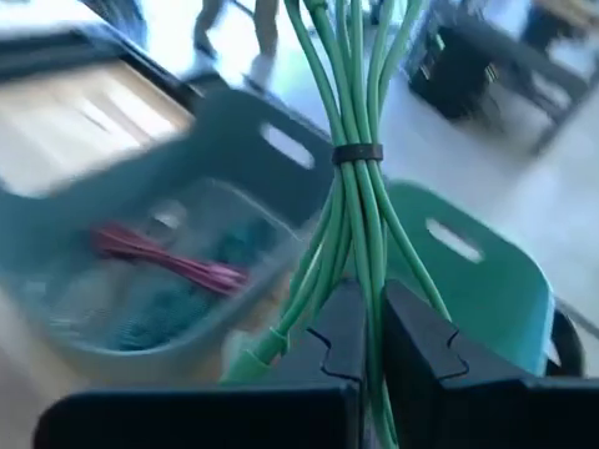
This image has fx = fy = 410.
(1) Calculate the distance from the stretch seen at (362, 270) to the spot at pixel (262, 272). (in metres) Digits only.
Solution: 0.18
(2) closer to camera: the spot at pixel (66, 272) or the stretch seen at (362, 270)?
Solution: stretch seen at (362, 270)
(3) So how far away from us is the spot at pixel (570, 192) in this picture (metres)? Digits only.
Solution: 2.59
(4) If you stretched a string from the spot at pixel (462, 100) straight to the spot at pixel (530, 21), how long would it be (metres)? Digits only.
Solution: 0.67
(5) Okay, how far behind the spot at pixel (262, 272) does the spot at pixel (462, 100) sit (metres)? Digits only.
Solution: 2.36
(6) Is the spot at pixel (588, 142) less than 5 meters from the camera?
Solution: yes
(7) Find the distance between the spot at pixel (530, 21) and the camera. (in metres) Digits only.
Solution: 2.52
